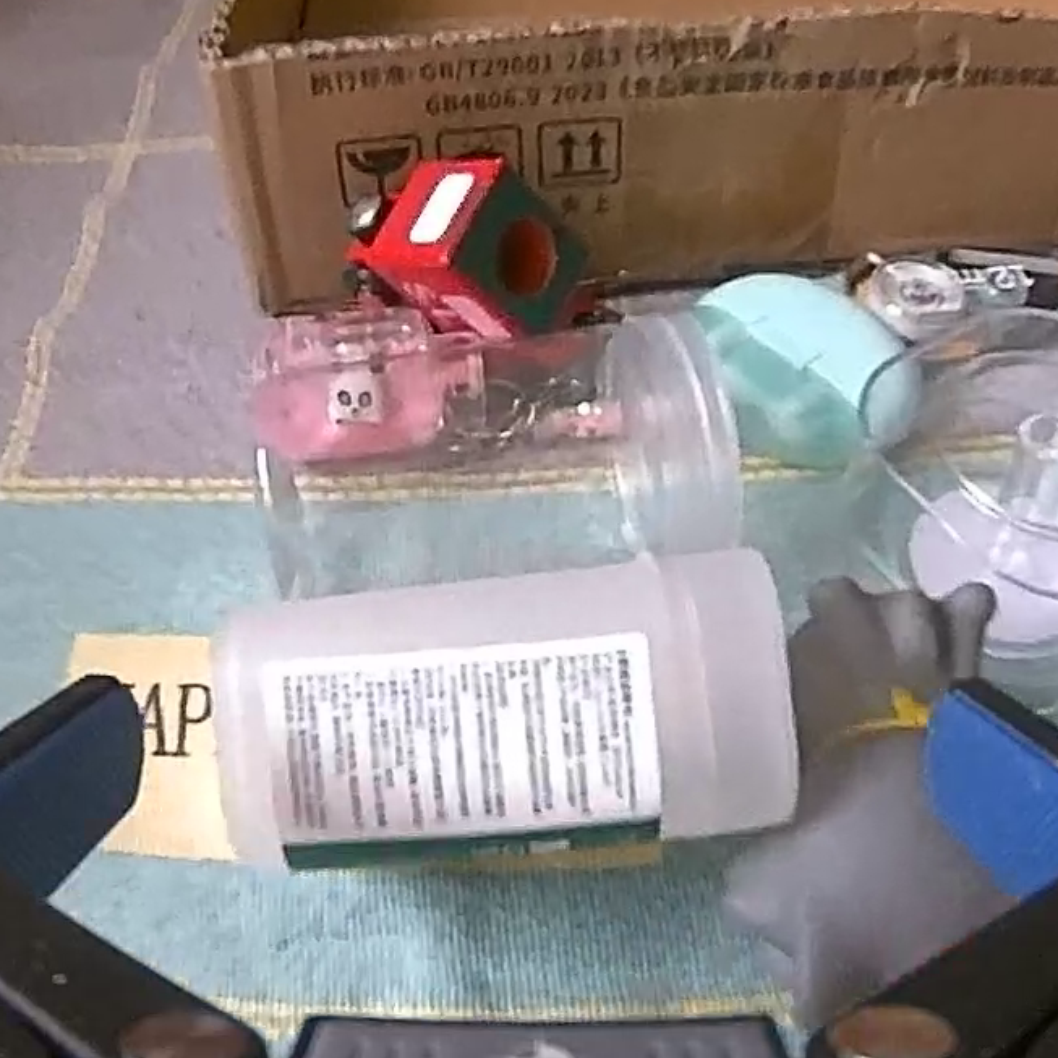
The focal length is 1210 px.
| shallower of the white bottle and the cardboard box | the white bottle |
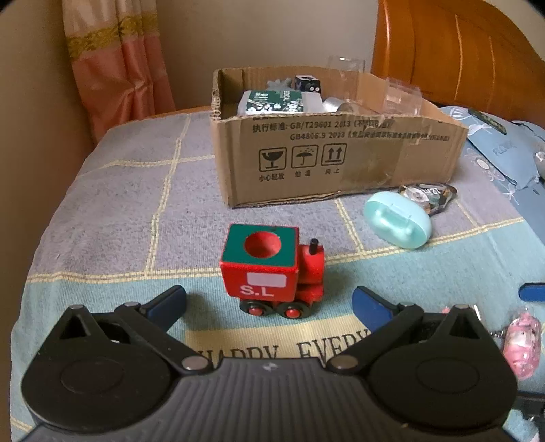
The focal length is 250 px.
| shallower of the toy train and the cardboard box | the toy train |
